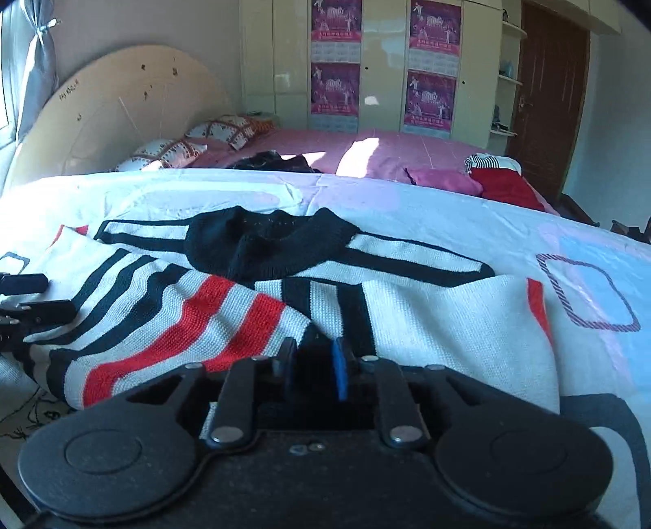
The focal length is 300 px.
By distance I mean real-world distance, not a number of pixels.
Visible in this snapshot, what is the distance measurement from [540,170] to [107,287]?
3.430m

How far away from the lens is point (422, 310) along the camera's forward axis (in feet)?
0.559

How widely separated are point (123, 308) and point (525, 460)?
21.5 centimetres

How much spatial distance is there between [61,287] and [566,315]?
1.383 feet

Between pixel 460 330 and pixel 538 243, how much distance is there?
0.662 feet

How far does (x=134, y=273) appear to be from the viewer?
194mm

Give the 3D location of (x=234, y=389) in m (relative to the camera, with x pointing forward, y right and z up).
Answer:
(0.075, -0.022, -0.029)

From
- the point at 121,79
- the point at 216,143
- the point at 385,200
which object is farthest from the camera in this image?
the point at 216,143

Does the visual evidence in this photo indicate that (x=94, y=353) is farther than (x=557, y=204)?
No

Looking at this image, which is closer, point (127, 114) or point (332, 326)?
point (332, 326)

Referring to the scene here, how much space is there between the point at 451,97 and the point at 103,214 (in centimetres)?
240.9

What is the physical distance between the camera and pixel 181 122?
1499 millimetres

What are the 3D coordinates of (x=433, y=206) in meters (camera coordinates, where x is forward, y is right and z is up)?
(0.313, 0.125, 0.078)

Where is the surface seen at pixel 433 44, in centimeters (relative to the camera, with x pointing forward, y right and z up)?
(163.5, 83.7, 172.5)

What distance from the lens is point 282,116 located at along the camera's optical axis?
88.58 inches

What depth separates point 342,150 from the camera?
56.55 inches

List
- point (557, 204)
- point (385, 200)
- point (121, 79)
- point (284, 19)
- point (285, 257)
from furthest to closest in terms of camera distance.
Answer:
point (557, 204) > point (284, 19) > point (121, 79) > point (385, 200) > point (285, 257)

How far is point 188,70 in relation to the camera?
1.394m

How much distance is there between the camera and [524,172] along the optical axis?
242.0cm

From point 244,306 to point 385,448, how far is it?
5.35 inches

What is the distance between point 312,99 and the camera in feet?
6.973

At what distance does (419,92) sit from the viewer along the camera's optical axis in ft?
6.293
